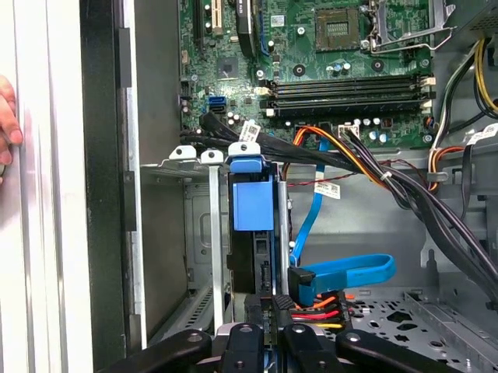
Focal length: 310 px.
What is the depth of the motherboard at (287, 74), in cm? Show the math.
Physical span: about 24.4 cm
Edge pixels: (181, 74), (431, 74)
Apparent span = 431 - 181 = 250 px
Distance = focal length * physical span / apparent span = 310 * 24.4 / 250 = 30.3 cm
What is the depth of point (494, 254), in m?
0.273
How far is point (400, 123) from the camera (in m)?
0.297
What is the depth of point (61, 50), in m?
0.349
